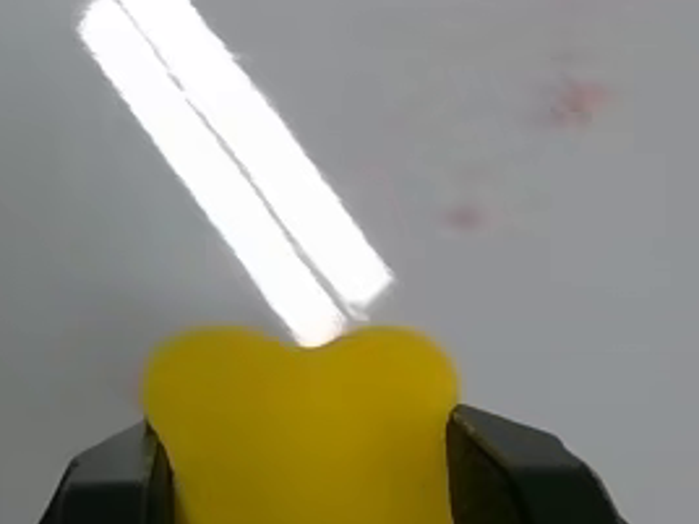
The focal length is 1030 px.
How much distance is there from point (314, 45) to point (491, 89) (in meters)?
0.029

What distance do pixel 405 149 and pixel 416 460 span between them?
0.260 feet

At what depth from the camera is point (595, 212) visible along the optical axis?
16.6 centimetres

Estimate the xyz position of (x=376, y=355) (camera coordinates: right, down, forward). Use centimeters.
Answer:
(0.3, 0.9, 10.4)

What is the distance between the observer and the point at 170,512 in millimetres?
84

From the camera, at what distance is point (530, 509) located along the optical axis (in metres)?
0.076

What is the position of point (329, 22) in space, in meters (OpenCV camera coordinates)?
(-0.004, -0.039, 0.174)

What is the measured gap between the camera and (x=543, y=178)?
0.551 feet

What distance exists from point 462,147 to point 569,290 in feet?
0.093

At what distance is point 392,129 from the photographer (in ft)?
0.557

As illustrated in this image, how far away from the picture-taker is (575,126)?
0.170 m

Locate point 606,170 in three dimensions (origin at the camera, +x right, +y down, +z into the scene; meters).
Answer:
(0.039, -0.014, 0.168)

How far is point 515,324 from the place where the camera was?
160 mm

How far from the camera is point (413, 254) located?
16.3cm

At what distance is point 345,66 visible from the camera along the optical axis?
0.564 feet
